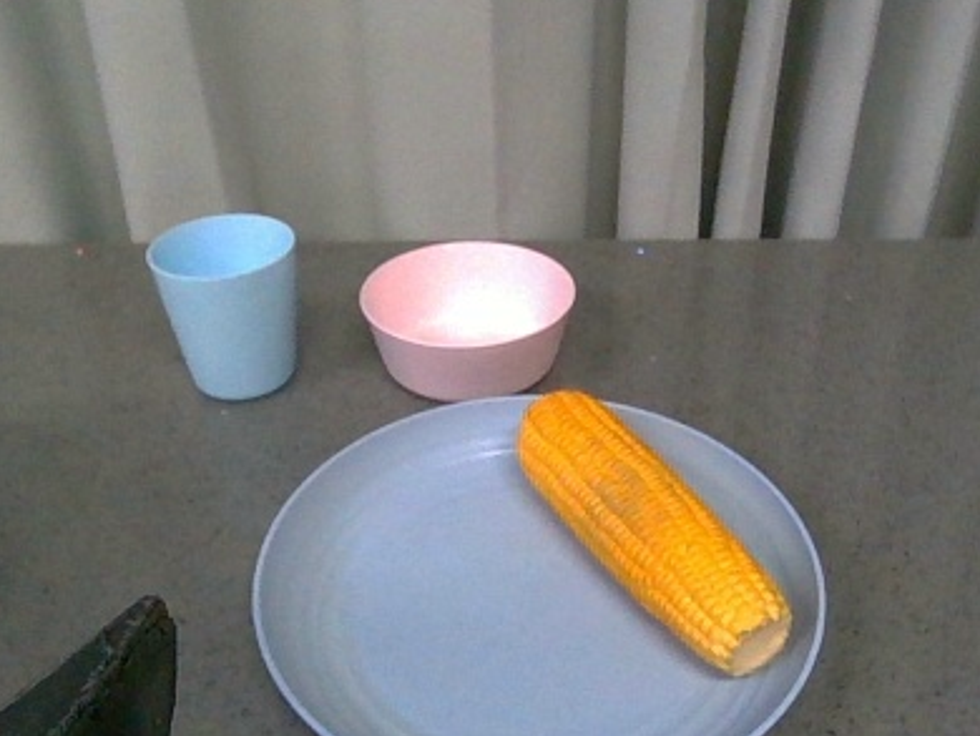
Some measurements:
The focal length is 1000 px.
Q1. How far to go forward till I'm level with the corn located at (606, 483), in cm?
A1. 26.7

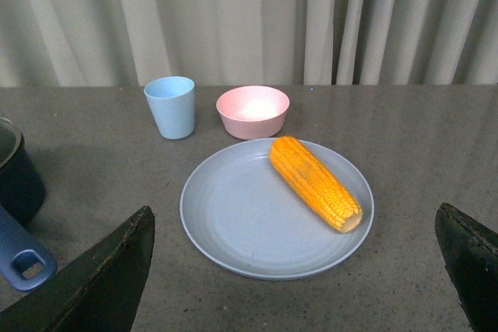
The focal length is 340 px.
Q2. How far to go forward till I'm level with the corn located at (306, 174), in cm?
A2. 25.5

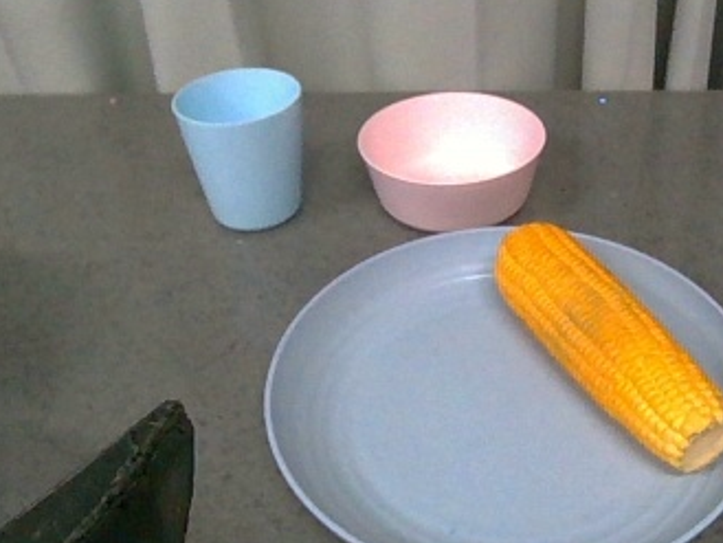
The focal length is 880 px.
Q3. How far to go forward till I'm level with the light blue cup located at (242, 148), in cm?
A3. 39.4

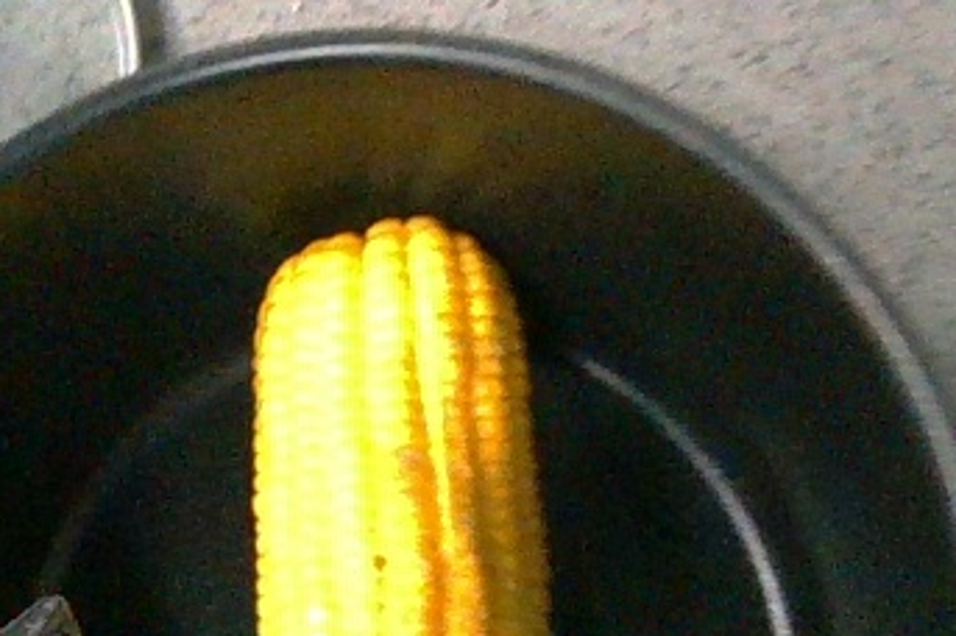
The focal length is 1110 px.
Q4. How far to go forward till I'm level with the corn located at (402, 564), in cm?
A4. 6.1

